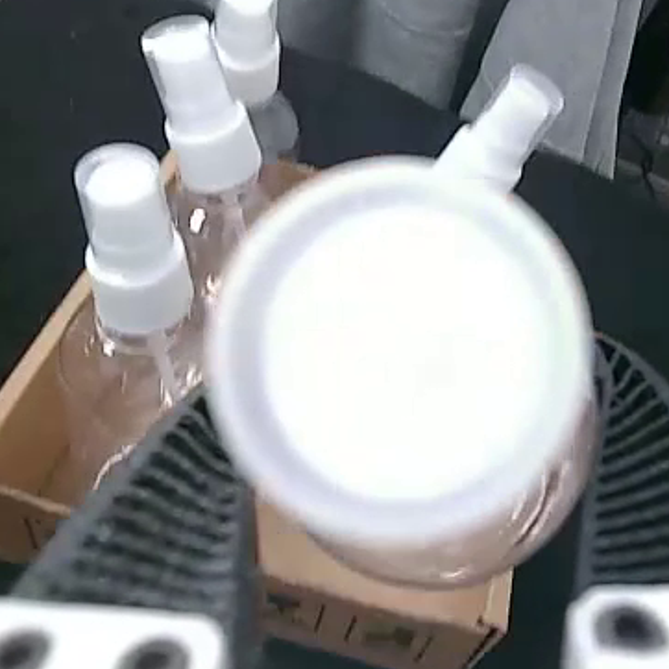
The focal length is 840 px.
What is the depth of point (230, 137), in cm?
24.4
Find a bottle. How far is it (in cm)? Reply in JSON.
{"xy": [218, 196], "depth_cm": 25.4}
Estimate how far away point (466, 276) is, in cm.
10.3
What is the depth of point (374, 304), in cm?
10.2
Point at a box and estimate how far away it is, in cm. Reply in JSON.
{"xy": [427, 634], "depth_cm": 24.9}
